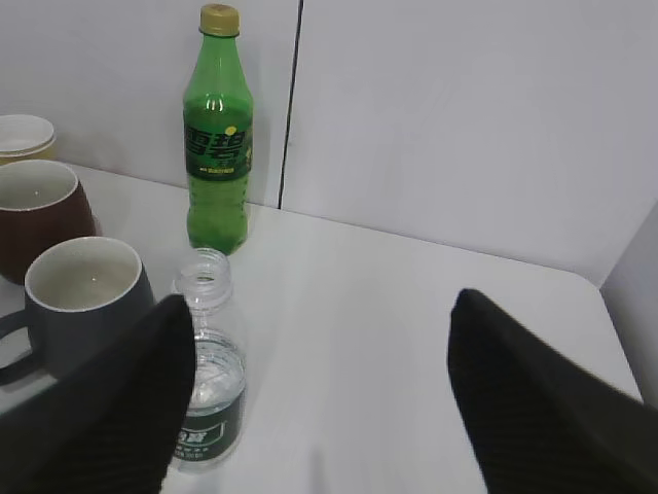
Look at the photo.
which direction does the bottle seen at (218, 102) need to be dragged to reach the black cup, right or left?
left
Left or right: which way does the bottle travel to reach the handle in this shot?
left
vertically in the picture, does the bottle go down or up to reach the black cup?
down
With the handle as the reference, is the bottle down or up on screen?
up
